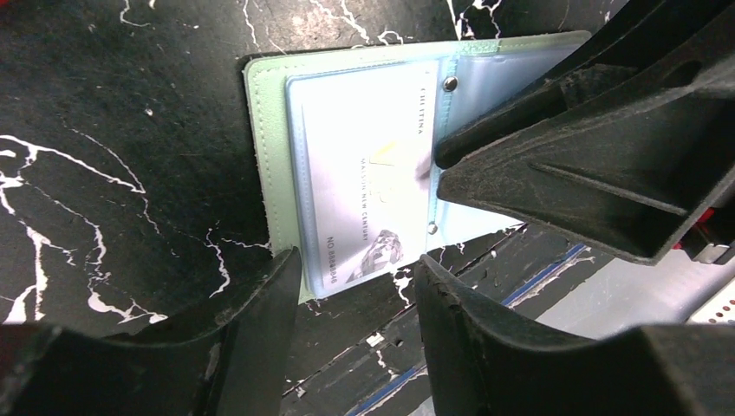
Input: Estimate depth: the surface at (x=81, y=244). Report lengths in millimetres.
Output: 120 millimetres
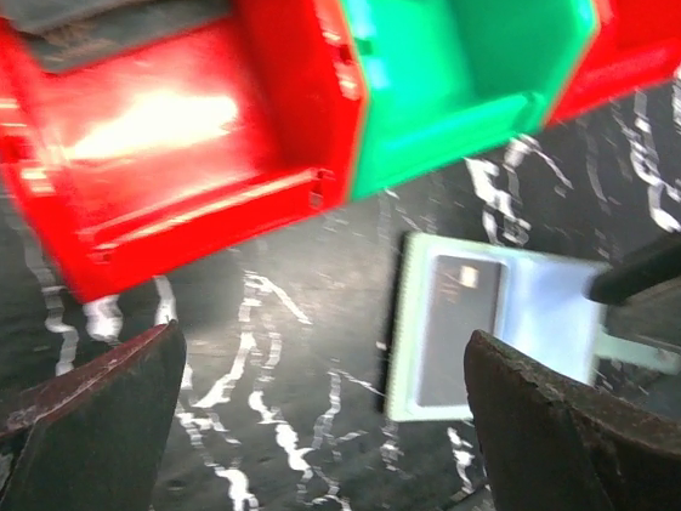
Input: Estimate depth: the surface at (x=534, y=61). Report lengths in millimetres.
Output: 262 millimetres
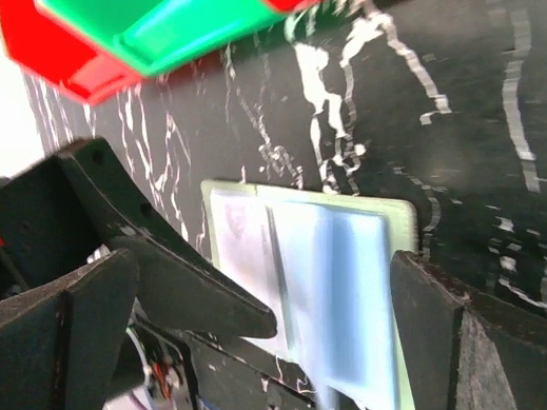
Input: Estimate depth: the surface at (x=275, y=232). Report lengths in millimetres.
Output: 241 millimetres
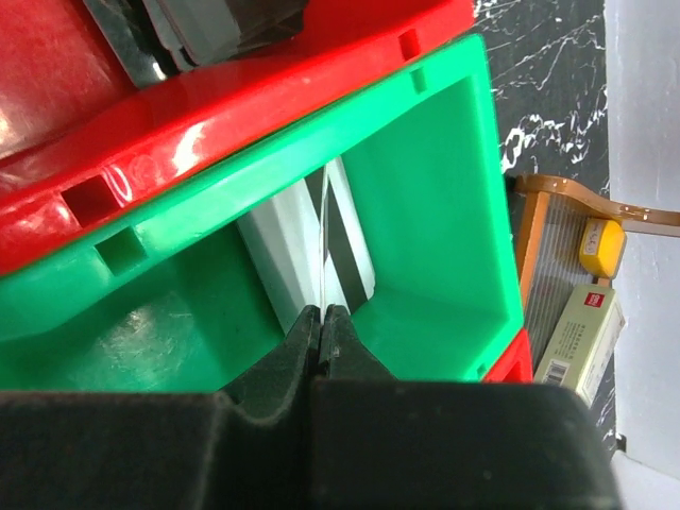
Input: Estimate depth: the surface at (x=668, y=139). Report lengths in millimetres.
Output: 424 millimetres
